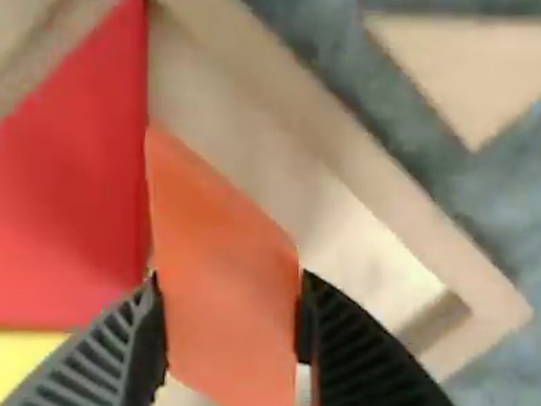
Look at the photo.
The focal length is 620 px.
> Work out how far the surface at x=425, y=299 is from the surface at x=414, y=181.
30 mm.
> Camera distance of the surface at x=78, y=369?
97 mm.
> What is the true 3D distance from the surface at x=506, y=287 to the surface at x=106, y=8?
94 mm.
